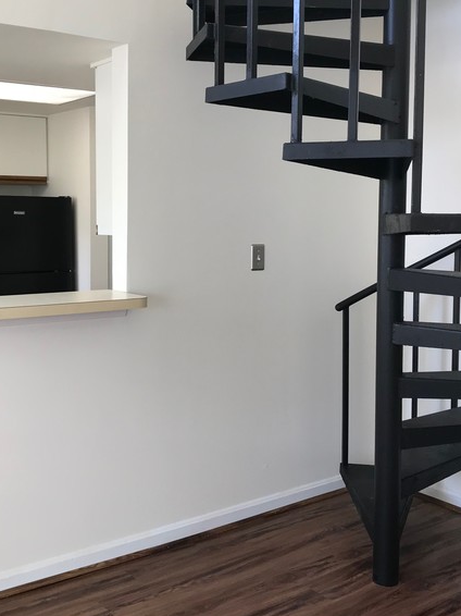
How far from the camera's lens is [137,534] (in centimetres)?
292

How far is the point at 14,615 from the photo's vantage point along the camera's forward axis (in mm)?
2488

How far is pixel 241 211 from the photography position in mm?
3070

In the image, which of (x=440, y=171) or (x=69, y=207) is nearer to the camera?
(x=440, y=171)

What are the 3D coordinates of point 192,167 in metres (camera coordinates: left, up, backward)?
(0.15, 0.55, -2.90)

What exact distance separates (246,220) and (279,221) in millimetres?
185

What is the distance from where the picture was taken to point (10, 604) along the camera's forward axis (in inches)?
101

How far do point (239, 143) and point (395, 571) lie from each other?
1732mm

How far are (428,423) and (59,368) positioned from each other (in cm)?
136

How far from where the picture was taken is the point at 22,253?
4522 mm

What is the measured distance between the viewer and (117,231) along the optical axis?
2816 millimetres

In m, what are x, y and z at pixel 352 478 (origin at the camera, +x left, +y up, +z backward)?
(-0.50, -0.70, -3.12)

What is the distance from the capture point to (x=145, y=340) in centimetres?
285

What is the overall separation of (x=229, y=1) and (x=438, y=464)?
1864mm

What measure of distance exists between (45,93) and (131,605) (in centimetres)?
251

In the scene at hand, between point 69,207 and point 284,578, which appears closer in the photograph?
point 284,578

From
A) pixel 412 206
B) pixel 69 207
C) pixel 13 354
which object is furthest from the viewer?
pixel 69 207

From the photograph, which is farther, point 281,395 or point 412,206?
point 281,395

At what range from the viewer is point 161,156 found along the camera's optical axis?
9.19 ft

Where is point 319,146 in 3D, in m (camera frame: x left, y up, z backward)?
(-0.25, 0.45, -2.06)

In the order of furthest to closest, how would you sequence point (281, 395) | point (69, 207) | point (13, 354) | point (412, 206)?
point (69, 207), point (281, 395), point (13, 354), point (412, 206)

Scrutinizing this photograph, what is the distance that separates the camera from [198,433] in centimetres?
305

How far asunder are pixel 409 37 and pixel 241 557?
6.48 feet
